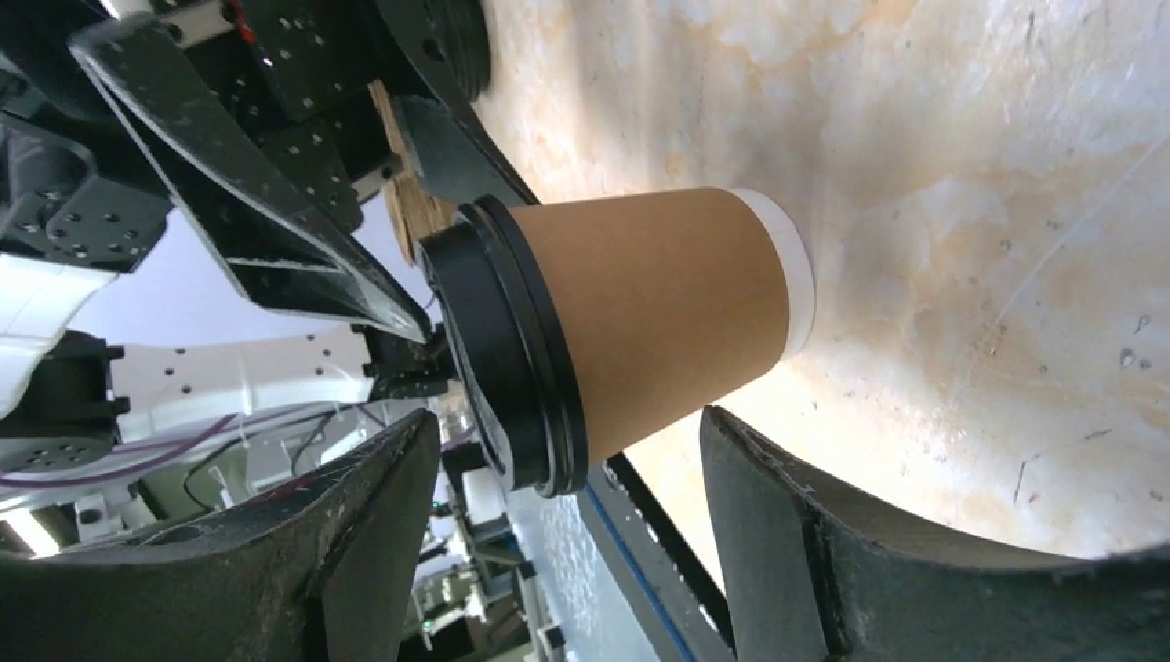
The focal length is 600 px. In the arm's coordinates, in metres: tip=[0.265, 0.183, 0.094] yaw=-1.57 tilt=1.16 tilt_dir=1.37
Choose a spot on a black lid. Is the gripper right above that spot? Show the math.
Black lid: at (509, 348)
Spot straight below the gripper: (678, 382)
Offset right in the picture ~ -0.006 m
Offset up in the picture ~ 0.022 m
Picture right, in the arm's axes = (cos(yaw), sin(yaw)) = (cos(-1.57), sin(-1.57)) = (0.001, -1.000)
Picture up, in the arm's axes = (-sin(yaw), cos(yaw)) = (1.000, 0.001)
Move = offset right * picture right + offset up * picture up = -0.006 * (0.001, -1.000) + 0.022 * (1.000, 0.001) = (0.022, 0.006) m
Goal = tip + move = (0.265, 0.183) + (0.022, 0.006) = (0.287, 0.189) m
Length of the move = sqrt(0.022**2 + 0.006**2) = 0.023 m
Lined up (within 0.02 m)? 0.023 >= 0.02, so no
